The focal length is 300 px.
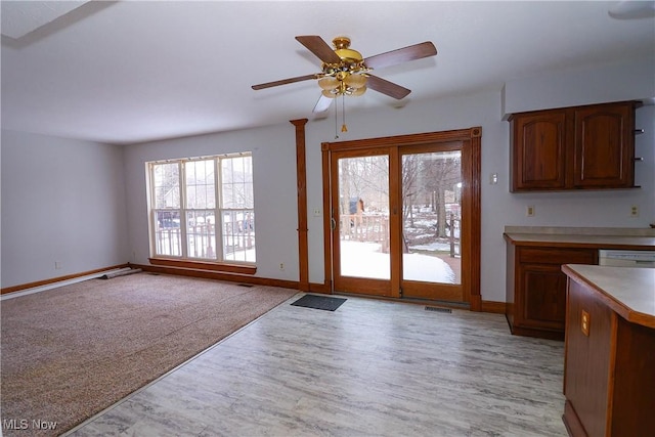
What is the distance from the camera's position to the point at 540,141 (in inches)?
116

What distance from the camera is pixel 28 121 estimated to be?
3.94 meters

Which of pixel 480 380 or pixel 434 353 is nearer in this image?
pixel 480 380

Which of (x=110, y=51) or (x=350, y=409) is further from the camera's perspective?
(x=110, y=51)

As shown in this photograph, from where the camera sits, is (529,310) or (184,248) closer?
(529,310)

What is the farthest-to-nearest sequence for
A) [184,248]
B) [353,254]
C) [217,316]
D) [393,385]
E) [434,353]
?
[184,248] → [353,254] → [217,316] → [434,353] → [393,385]

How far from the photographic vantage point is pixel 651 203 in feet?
9.34

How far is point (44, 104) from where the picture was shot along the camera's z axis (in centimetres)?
335

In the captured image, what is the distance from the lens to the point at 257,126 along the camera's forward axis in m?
4.53

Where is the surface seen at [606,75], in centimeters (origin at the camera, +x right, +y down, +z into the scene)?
(253, -130, 274)

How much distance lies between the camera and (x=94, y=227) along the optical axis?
17.6ft

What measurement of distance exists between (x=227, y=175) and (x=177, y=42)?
300 cm

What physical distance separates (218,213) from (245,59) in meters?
3.18

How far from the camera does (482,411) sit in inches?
73.0

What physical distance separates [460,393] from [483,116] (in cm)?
280

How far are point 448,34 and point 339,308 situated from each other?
291 cm

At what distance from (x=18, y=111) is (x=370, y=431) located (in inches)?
193

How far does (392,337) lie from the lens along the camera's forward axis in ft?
9.41

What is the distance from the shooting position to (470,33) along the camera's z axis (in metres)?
2.12

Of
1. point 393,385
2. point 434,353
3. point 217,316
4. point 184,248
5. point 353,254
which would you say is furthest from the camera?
point 184,248

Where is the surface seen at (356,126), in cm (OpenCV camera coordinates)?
(38, -120, 393)

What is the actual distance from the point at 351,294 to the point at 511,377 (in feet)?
7.18

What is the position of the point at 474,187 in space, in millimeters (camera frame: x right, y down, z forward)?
(1657, -346, 3414)
